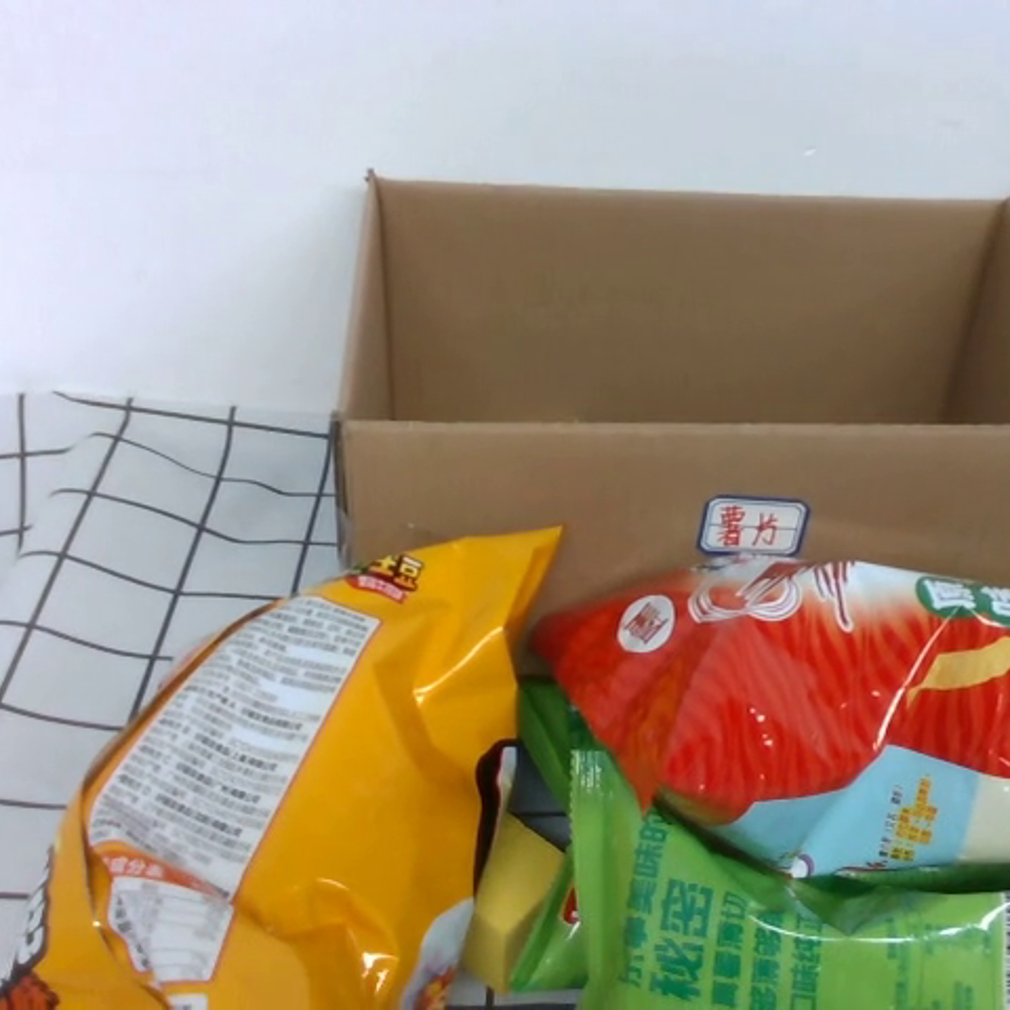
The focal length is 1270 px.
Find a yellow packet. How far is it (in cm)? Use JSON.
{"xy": [276, 842], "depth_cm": 34.7}
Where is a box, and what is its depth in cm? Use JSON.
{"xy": [661, 373], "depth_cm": 65.1}
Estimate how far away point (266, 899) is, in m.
0.336
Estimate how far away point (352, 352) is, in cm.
44.1
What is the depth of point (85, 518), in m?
0.575
